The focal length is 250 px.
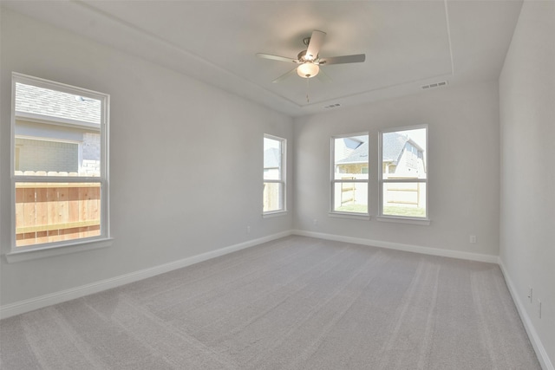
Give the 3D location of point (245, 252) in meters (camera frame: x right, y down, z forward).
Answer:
(-0.57, 1.22, 4.57)

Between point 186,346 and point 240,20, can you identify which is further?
point 240,20

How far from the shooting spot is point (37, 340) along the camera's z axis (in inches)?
79.4

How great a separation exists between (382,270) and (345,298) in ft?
3.76

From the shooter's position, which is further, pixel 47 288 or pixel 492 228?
pixel 492 228

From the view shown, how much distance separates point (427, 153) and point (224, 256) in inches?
158

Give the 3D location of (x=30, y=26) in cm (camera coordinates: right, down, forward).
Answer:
(-242, -156, 248)

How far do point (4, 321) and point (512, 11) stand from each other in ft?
17.9

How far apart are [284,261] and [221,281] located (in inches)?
46.0

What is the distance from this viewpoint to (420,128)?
4.62 meters

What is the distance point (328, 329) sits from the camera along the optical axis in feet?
7.18

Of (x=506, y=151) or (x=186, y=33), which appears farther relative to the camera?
(x=506, y=151)

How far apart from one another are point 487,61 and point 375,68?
142 cm

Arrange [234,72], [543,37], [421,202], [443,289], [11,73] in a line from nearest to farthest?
[543,37] → [11,73] → [443,289] → [234,72] → [421,202]

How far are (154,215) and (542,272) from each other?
157 inches

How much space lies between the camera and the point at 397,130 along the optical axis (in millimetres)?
4824

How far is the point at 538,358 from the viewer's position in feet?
5.97

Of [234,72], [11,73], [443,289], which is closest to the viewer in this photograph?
[11,73]

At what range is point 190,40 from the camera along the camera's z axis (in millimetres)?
2916

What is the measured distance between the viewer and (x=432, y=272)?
356 centimetres

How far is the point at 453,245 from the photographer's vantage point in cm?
428

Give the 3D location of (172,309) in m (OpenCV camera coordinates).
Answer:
(-1.05, 1.25, 2.52)

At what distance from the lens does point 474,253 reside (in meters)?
4.10
